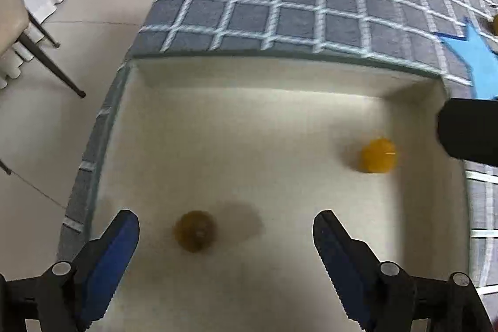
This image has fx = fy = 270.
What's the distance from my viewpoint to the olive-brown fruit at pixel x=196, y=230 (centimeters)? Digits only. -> 12.9
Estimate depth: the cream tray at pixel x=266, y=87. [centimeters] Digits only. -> 17.7
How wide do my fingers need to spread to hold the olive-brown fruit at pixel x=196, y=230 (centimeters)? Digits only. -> 2.2
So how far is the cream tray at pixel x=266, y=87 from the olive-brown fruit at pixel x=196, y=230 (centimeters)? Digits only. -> 10.2
